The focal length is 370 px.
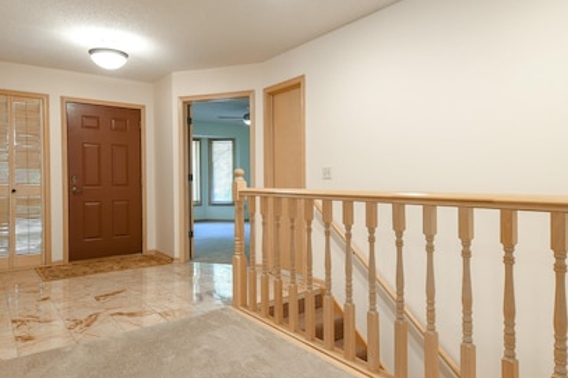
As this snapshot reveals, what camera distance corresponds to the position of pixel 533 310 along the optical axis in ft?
7.28

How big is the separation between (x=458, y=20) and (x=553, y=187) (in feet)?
4.11

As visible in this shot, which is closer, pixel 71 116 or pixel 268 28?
pixel 268 28

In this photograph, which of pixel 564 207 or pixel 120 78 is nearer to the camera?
pixel 564 207

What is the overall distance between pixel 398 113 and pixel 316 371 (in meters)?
2.02

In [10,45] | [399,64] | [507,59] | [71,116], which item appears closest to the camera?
[507,59]

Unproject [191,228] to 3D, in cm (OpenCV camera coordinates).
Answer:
(-120, 50, 481)

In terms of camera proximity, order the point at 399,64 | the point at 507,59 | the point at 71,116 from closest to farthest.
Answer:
1. the point at 507,59
2. the point at 399,64
3. the point at 71,116

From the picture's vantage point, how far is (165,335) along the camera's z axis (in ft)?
7.08

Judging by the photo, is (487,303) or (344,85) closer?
(487,303)

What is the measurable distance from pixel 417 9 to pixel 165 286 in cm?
321

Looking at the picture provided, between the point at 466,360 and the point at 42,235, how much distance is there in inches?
182

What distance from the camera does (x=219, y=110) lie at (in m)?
7.34

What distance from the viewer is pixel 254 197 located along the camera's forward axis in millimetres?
2514

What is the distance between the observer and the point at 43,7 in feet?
9.25

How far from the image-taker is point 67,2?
2.75 m

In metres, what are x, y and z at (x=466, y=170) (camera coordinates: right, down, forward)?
(1.22, -0.13, 2.52)

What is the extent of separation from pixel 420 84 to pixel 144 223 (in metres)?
3.96

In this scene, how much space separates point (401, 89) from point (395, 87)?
0.20 feet

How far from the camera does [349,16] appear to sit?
314cm

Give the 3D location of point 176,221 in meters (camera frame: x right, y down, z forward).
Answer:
(-1.36, 0.40, 4.65)

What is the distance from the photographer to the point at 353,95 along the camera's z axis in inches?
129

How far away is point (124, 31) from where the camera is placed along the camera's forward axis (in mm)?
3325
